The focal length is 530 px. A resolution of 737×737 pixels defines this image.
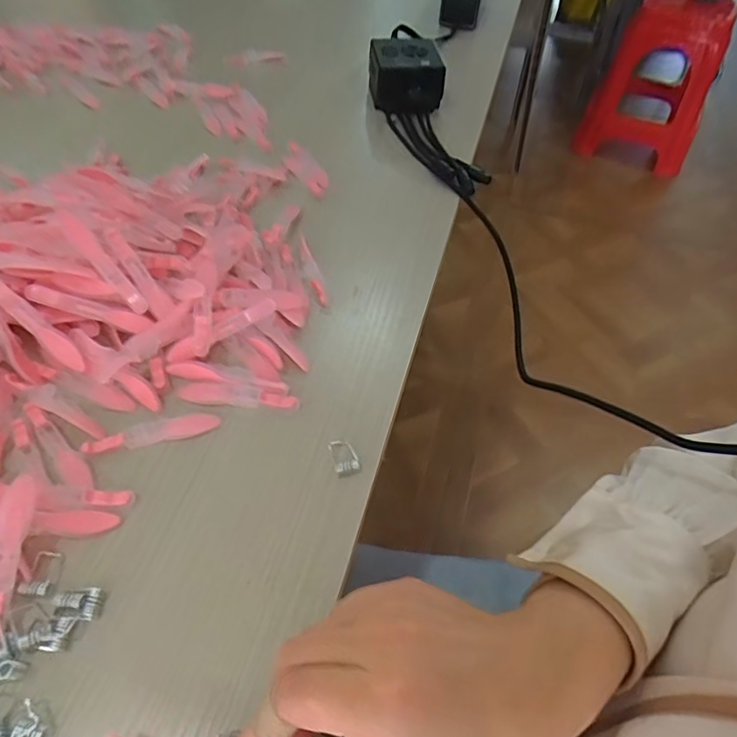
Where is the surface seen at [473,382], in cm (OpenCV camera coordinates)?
(25.4, 3.5, 127.8)

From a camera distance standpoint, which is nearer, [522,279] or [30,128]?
[30,128]

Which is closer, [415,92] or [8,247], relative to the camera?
[8,247]

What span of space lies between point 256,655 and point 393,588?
7.9cm

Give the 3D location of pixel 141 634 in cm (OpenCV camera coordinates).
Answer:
(-11.2, 13.1, 26.1)

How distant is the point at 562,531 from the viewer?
305 mm

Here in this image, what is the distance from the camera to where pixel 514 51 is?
68.25 inches

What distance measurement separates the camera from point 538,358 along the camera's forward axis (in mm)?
1322

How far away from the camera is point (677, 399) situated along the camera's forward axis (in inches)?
50.44

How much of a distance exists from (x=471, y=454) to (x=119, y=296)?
94.4 centimetres

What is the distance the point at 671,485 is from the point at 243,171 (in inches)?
17.10

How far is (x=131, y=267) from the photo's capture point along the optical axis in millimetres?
359

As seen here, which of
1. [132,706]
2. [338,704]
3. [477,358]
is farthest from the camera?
[477,358]

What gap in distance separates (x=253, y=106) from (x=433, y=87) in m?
0.20

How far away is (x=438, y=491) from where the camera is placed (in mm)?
1134

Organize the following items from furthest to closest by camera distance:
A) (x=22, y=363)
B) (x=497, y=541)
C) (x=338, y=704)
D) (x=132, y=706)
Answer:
1. (x=497, y=541)
2. (x=22, y=363)
3. (x=132, y=706)
4. (x=338, y=704)

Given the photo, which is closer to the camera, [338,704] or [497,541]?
[338,704]

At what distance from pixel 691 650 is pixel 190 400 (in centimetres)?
29.8

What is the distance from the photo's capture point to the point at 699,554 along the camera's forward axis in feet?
0.90

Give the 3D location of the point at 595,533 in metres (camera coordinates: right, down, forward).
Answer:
(0.123, 0.090, 0.287)

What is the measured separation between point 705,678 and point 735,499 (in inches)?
4.44

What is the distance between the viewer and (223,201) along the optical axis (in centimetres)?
45.7

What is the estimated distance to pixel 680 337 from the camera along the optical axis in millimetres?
1389
